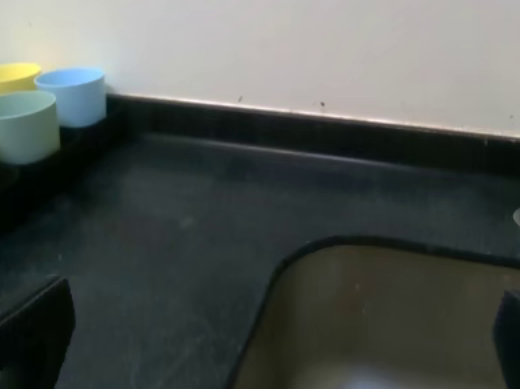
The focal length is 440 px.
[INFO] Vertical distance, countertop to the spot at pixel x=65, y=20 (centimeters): 14
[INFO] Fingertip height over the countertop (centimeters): 17
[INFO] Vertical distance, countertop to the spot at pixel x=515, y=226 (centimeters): 0
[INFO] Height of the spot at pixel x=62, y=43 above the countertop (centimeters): 11
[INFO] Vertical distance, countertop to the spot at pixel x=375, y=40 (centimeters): 14
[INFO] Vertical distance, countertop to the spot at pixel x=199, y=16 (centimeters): 15
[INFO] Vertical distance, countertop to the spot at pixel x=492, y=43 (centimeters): 14
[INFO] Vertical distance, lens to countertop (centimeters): 25
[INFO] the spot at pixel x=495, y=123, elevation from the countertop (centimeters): 6
